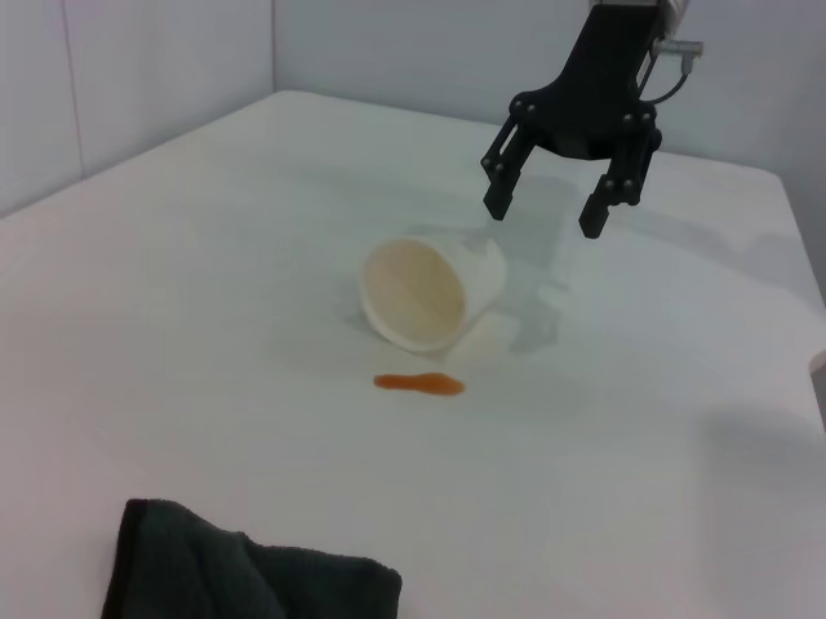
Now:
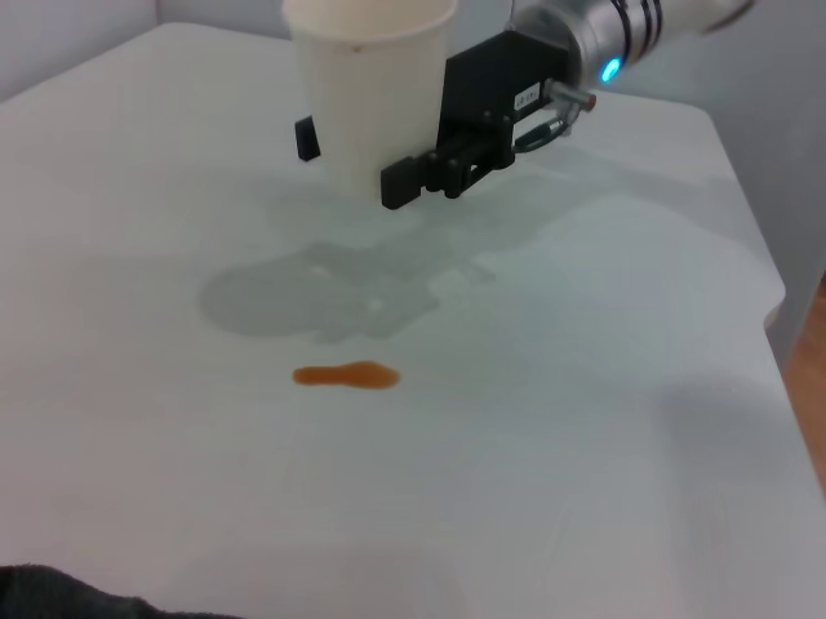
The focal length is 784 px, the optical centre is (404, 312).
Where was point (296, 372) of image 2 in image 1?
[376, 377]
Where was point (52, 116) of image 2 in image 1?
[182, 163]
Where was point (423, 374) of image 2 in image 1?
[486, 387]
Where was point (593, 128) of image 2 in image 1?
[663, 188]
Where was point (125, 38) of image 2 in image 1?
[245, 99]
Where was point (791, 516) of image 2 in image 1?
[811, 527]
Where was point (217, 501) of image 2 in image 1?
[306, 471]
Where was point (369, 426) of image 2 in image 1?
[435, 425]
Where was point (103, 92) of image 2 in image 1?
[225, 144]
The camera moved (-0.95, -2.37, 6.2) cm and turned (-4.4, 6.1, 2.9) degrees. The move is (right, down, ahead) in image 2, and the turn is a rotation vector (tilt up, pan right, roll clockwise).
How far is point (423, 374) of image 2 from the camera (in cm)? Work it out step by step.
In image 1: (486, 387)
Lens distortion: small
Without the rotation = (486, 387) rotated by (4.4, -6.1, -2.9) degrees = (404, 324)
Shift in y = 324 - 374 = -50 px
Pixels from centre = 324 - 312 = 12 px
Depth = (focal length * move down - pixels from centre * move ahead) / shift = (784 * (-2.37) - 12 * 6.2) / (-50) = (-1858.08 - 74.4) / (-50) = -1932.48 / (-50) = 38.6 cm
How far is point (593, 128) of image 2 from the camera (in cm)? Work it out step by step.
In image 1: (663, 188)
Lens distortion: small
Without the rotation = (663, 188) rotated by (4.4, -6.1, -2.9) degrees = (569, 119)
Shift in x = 569 - 593 = -24 px
Pixels from centre = 569 - 404 = 165 px
Depth = (focal length * move right - pixels from centre * move ahead) / shift = (784 * (-0.95) - 165 * 6.2) / (-24) = (-744.8 - 1023) / (-24) = -1767.8 / (-24) = 73.7 cm
